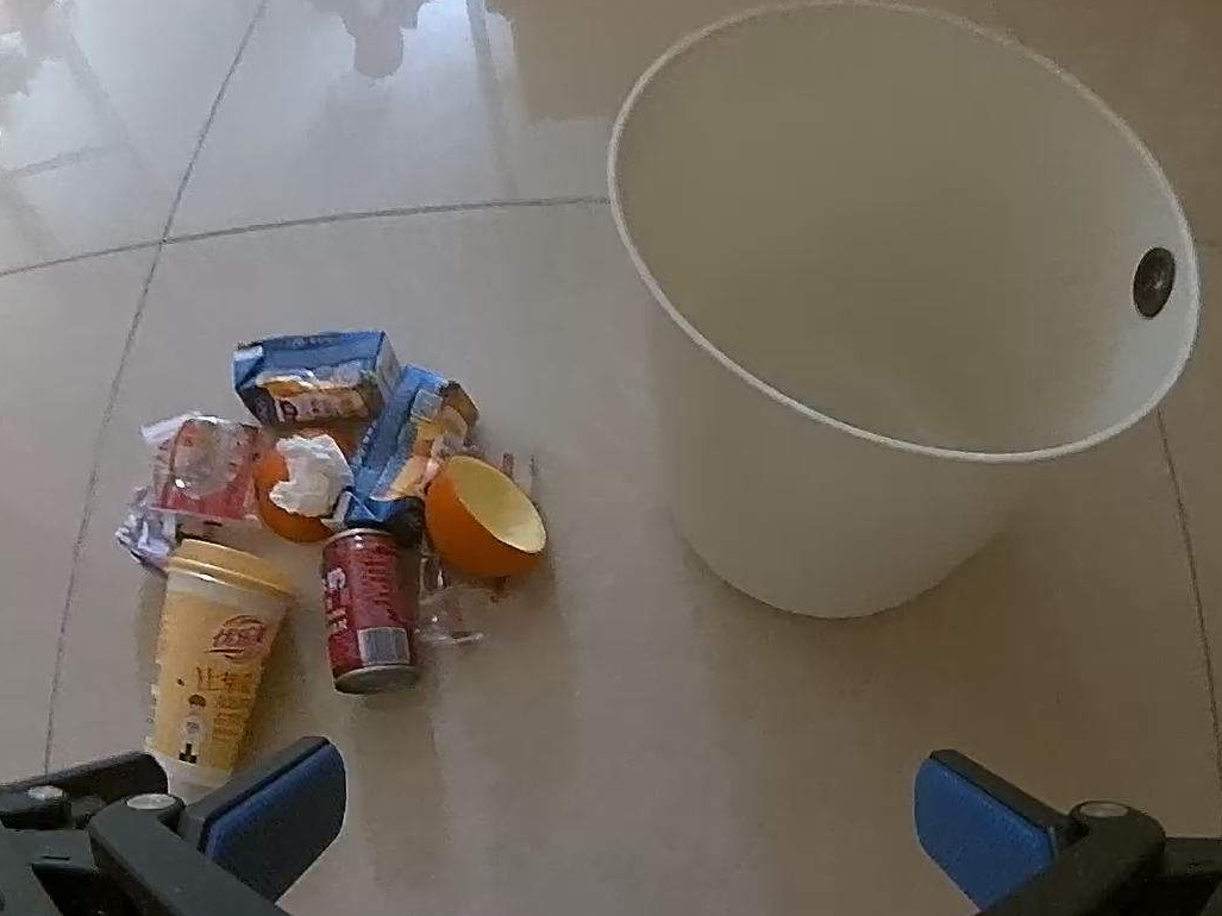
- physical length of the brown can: 9.9 cm
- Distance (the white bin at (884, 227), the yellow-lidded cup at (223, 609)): 43.0 cm
